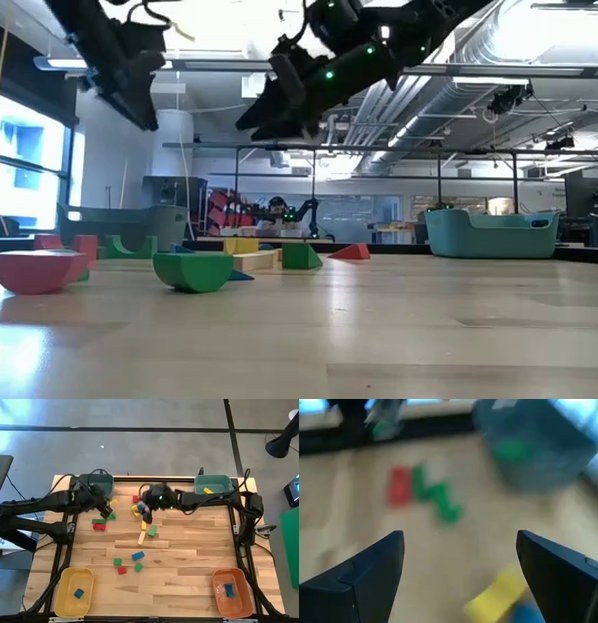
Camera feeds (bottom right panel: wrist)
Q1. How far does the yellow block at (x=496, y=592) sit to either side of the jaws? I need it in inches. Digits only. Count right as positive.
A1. 1.9

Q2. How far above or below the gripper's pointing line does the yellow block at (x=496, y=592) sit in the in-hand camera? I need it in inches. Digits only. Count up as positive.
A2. -4.8

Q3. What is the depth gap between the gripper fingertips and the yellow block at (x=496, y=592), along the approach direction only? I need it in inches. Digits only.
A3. 3.7

